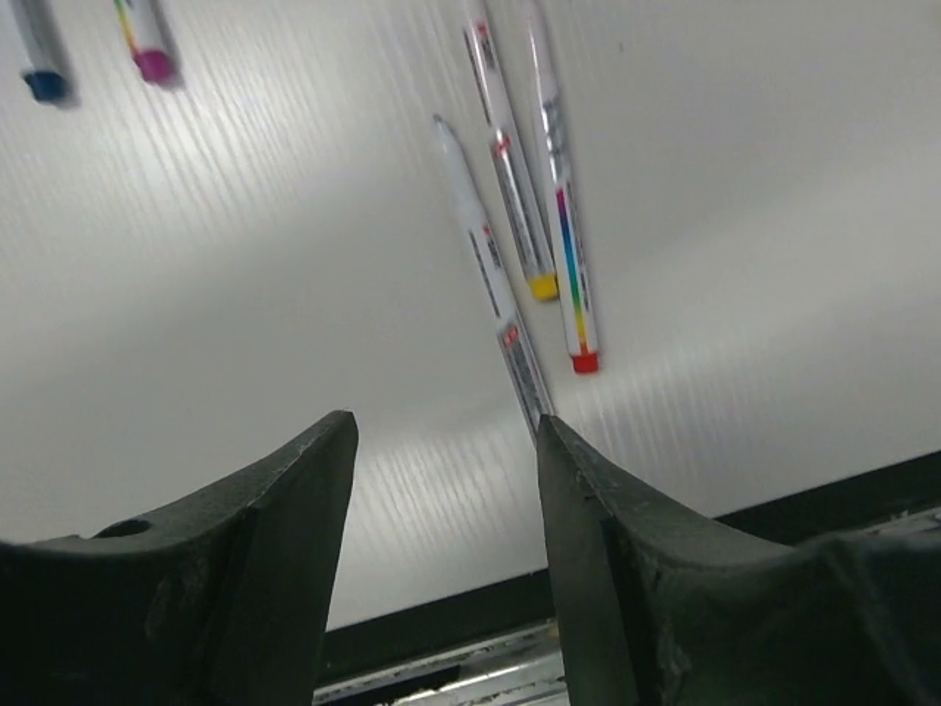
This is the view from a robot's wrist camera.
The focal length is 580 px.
If this image were rotated 180 degrees, on which side of the dark blue cap at pixel (47, 84) would the white pen at pixel (510, 331) be, left or right?
A. right
B. left

B

Facing the camera, which way do I nudge the magenta-capped pen at pixel (144, 43) so it gets nearer the white pen at pixel (510, 331), my right or left?
A. left
B. right

A

Which direction, left or right, in the camera's frame, would you tell someone to slide the magenta-capped pen at pixel (144, 43) so it sits level with the gripper side to side?
A. left
B. right

B

Would the dark blue cap at pixel (47, 84) have to move rightward in the picture to reach its centre?
A. yes
B. no

A

